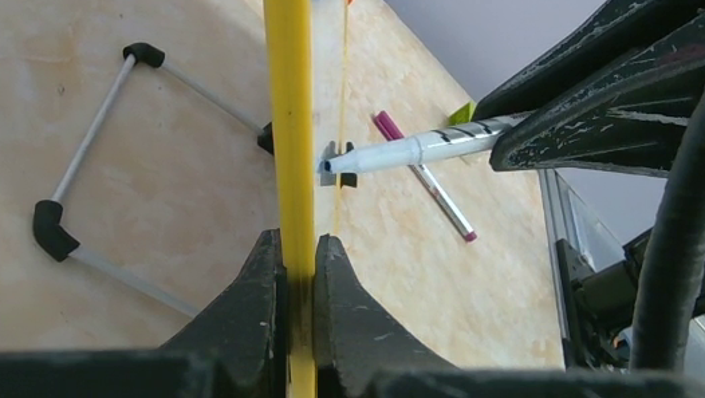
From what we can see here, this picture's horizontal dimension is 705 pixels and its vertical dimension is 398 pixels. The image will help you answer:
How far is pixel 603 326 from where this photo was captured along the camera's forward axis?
0.624 metres

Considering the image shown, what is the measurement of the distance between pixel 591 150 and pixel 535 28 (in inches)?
26.10

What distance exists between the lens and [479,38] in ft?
2.716

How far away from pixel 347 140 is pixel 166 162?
7.73 inches

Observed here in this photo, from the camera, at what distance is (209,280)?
0.916ft

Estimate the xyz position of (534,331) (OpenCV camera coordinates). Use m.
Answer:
(0.161, 0.118, 0.538)

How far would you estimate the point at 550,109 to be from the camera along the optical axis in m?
0.188

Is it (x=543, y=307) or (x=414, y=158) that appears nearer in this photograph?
(x=414, y=158)

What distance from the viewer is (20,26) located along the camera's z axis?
27.1 centimetres

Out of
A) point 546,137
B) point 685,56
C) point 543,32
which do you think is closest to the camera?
point 685,56

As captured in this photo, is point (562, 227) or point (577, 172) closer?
point (562, 227)

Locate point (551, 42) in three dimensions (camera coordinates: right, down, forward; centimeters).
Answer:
(27.2, -21.7, 81.6)

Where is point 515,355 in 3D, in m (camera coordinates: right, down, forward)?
(0.130, 0.126, 0.487)

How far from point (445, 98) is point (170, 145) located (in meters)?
0.475

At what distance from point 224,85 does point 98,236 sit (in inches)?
6.50

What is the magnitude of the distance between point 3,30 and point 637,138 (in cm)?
27.8

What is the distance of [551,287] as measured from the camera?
0.636 metres

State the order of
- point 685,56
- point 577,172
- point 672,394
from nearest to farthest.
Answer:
point 672,394 → point 685,56 → point 577,172

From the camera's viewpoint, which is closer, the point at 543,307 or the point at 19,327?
the point at 19,327

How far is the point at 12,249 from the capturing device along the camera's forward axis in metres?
0.212

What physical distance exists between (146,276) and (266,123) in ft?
0.535

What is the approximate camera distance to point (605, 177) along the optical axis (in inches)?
35.93

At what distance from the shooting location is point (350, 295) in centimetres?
10.1
